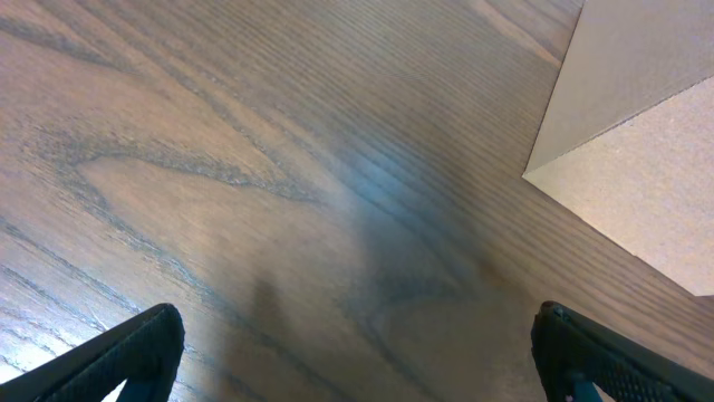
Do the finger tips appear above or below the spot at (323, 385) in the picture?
above
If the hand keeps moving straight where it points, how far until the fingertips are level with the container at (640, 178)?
about 9.0 centimeters
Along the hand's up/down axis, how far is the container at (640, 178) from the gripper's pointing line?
0.9 centimeters up
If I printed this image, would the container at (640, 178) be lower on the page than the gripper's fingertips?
no
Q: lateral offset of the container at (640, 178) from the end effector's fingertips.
13.7 centimeters right
